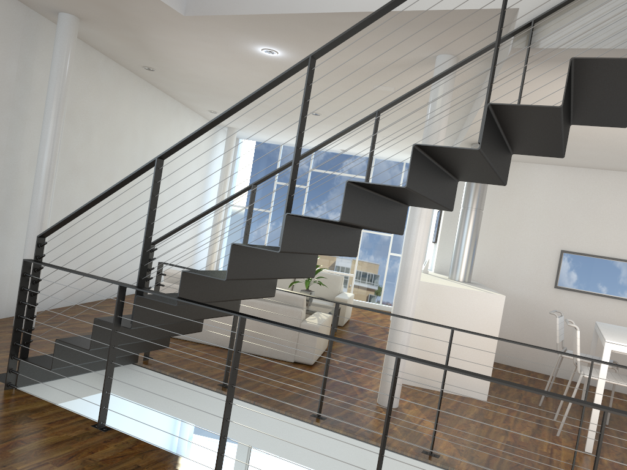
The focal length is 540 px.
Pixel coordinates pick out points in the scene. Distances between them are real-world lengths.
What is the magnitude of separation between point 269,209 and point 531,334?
4.77 metres

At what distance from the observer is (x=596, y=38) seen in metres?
2.62

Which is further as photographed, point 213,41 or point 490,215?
point 490,215

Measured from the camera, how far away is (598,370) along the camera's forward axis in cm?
389

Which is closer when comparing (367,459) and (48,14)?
(367,459)

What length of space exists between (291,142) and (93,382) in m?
5.64

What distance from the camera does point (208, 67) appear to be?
4.93 metres

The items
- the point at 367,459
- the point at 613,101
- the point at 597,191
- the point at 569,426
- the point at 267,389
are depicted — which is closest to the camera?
the point at 613,101

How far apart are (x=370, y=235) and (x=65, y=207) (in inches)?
199

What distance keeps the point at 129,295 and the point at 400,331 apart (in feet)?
12.5

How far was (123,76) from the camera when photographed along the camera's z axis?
17.9 feet

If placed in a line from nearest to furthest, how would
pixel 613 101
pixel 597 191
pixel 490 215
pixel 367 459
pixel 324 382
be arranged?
pixel 613 101 → pixel 367 459 → pixel 324 382 → pixel 597 191 → pixel 490 215

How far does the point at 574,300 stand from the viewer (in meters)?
5.64

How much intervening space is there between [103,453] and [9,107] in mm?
2905

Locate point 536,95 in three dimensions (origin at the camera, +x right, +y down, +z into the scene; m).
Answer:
(1.44, -0.99, 3.51)

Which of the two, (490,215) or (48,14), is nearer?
(48,14)

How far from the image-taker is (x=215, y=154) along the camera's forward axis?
8313 millimetres

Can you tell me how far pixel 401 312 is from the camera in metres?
3.67

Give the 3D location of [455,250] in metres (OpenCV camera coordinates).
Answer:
(1.40, 0.01, 5.34)

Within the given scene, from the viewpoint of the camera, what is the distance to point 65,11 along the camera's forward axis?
4019mm

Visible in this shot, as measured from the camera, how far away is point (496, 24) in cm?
302

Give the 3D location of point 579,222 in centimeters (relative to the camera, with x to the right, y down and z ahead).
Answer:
(277, -28, 564)

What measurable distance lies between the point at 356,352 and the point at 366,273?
3.65m
